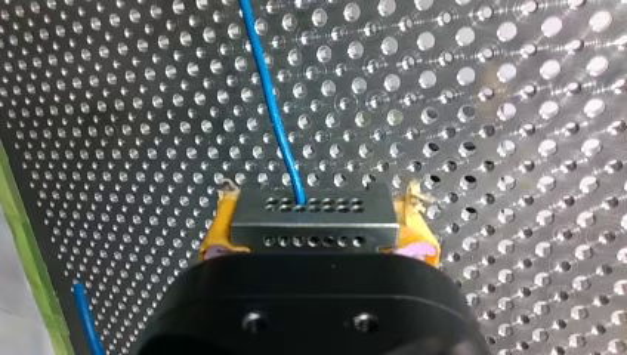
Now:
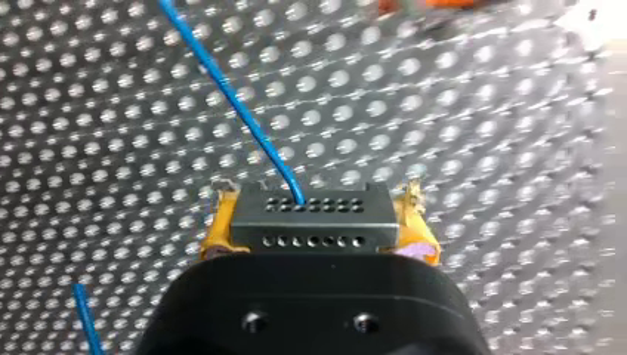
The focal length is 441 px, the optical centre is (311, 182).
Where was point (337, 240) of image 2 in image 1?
moved
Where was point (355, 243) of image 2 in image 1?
moved
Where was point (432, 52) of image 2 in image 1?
out of view
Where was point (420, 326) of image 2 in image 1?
on the gripper
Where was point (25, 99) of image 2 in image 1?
[345, 8]
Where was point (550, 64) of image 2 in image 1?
out of view
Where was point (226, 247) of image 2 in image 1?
on the gripper
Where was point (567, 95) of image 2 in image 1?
out of view
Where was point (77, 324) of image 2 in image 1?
hidden
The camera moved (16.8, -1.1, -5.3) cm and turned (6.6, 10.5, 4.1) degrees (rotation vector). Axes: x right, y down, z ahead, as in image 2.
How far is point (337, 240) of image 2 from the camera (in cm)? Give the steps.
Match in image 1: it moved, so can't triangulate
Estimated depth ≈ 11.9 cm
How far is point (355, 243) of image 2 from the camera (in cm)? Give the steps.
Match in image 1: it moved, so can't triangulate
Estimated depth ≈ 12.1 cm
